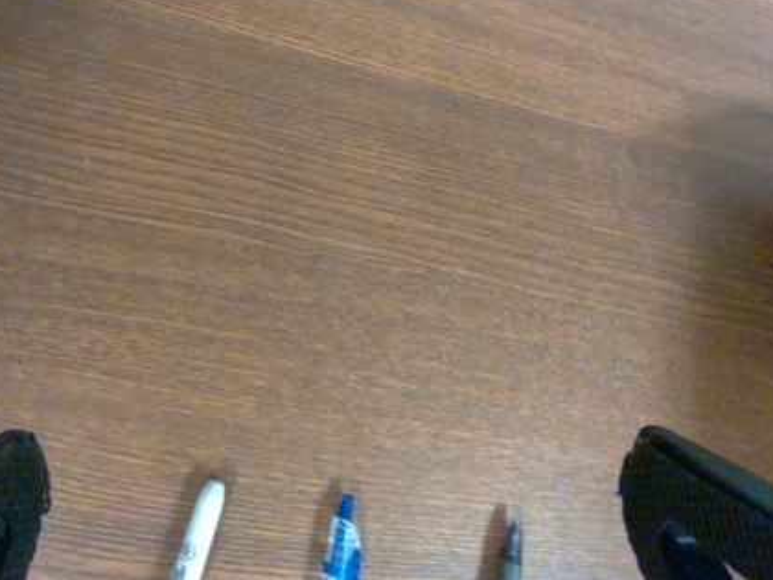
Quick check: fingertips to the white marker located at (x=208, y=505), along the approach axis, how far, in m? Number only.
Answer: 0.105
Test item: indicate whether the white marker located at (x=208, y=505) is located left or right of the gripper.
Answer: left
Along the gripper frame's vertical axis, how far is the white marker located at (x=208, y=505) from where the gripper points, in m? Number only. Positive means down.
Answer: 0.132
